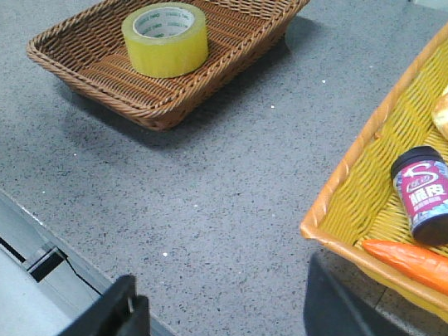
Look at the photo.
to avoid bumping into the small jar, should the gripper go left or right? Left
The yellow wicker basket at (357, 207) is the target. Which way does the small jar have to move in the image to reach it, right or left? Left
